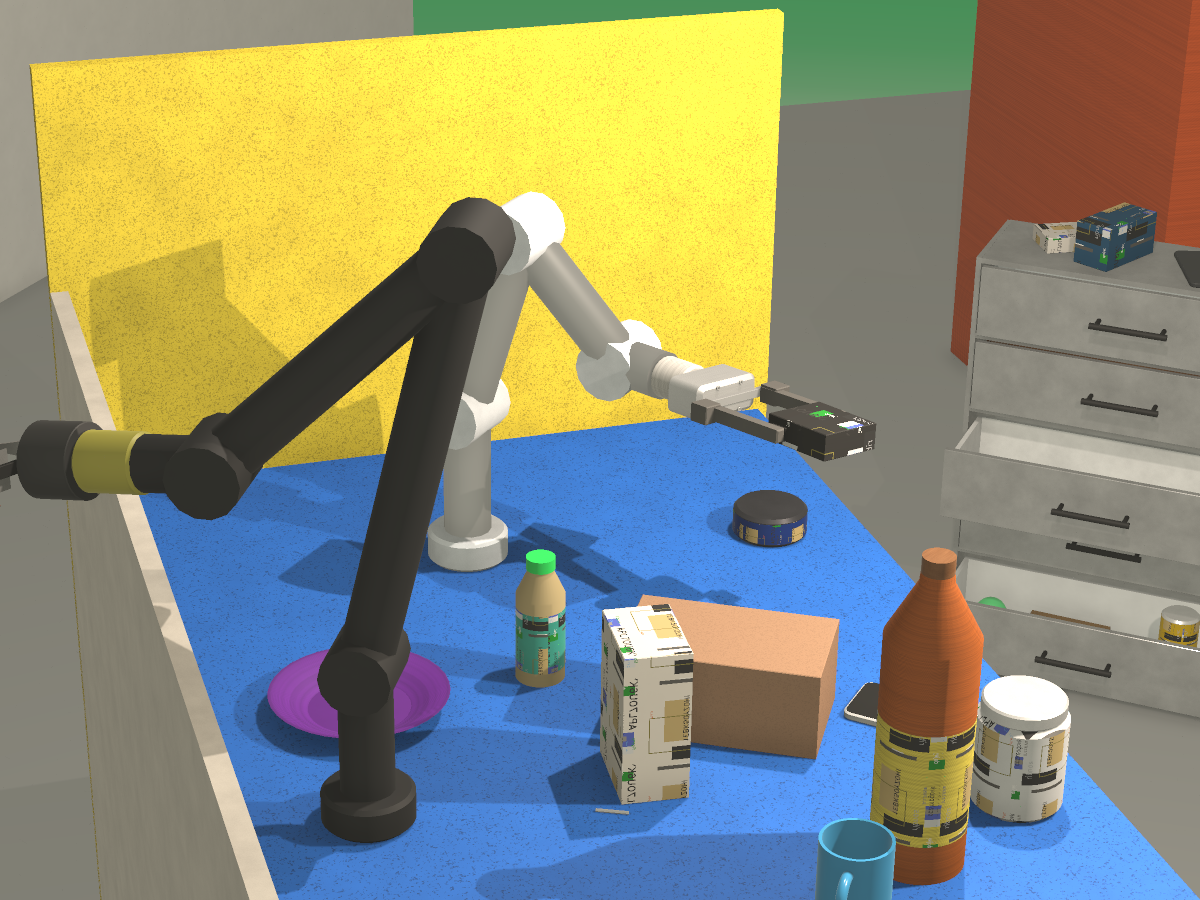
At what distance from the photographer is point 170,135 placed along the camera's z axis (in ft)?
9.356

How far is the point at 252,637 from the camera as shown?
2684 millimetres

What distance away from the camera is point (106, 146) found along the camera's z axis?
2.834m

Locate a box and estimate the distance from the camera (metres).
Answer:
(825,431), 2.529 metres

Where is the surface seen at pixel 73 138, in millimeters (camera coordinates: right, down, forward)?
(-582, -345, 2819)

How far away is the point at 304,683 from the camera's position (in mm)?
2578

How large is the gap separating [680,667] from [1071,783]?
0.408 m

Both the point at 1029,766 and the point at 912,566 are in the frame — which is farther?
the point at 912,566

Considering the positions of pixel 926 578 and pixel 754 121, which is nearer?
pixel 926 578

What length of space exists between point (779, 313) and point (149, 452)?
3.831 meters

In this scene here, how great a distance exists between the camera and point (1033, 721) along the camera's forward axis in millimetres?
2335

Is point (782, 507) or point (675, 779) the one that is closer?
point (675, 779)

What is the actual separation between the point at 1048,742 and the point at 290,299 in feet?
3.589

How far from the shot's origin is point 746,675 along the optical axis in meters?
2.459

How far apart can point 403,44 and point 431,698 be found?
788 millimetres

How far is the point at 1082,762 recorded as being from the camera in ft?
13.659

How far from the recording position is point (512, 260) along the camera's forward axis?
2.636 meters

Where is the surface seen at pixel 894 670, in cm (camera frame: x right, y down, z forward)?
(25.6, 19.2, 221.8)
